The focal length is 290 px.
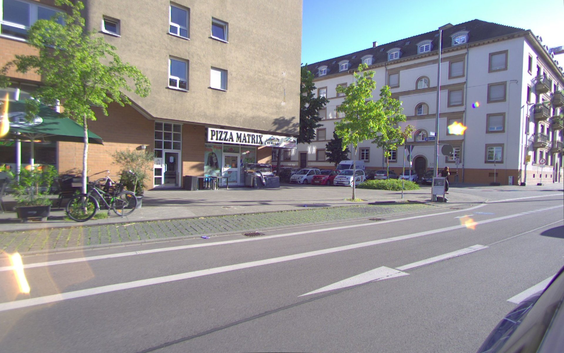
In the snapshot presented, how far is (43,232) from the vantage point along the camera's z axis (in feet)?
22.6

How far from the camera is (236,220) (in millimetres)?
8992

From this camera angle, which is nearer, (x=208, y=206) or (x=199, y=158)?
(x=208, y=206)

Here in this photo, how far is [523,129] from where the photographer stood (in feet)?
97.7

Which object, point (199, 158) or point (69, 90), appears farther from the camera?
point (199, 158)

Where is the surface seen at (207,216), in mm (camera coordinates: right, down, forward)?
(-2302, 1339, 9458)

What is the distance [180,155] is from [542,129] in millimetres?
41827

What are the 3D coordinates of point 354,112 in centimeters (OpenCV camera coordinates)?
(379, -291, 1457)

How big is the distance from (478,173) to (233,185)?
28.2 meters

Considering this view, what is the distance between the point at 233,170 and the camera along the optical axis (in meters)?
19.7

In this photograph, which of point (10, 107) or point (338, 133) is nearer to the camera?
point (10, 107)

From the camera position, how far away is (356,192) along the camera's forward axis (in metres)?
17.7

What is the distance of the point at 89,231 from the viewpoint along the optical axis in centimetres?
722

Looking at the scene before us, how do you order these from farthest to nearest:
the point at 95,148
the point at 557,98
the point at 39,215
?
the point at 557,98
the point at 95,148
the point at 39,215

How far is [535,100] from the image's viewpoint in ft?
98.4

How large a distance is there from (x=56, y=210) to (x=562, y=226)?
1513 centimetres

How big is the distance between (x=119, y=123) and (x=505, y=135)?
35.7 m

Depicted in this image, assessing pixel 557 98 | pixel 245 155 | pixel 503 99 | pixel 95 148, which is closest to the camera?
pixel 95 148

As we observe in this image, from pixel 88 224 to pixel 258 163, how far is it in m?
13.2

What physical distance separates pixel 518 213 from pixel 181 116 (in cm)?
1582

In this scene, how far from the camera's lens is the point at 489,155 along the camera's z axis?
3162 cm

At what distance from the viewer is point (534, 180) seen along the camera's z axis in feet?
109

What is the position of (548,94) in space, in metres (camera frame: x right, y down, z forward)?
(33.86, -9.50, 36.51)
